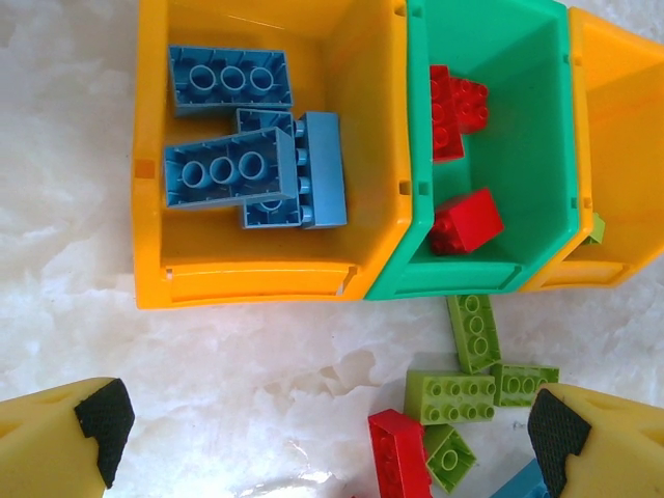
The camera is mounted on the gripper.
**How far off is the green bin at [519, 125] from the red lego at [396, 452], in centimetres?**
22.5

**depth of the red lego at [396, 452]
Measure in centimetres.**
24.2

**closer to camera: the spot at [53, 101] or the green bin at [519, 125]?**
spot at [53, 101]

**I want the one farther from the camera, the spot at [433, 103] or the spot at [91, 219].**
spot at [433, 103]

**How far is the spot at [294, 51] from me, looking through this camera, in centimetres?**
25.5

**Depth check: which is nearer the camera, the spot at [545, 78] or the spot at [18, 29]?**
spot at [18, 29]

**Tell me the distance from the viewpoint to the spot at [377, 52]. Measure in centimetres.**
20.7

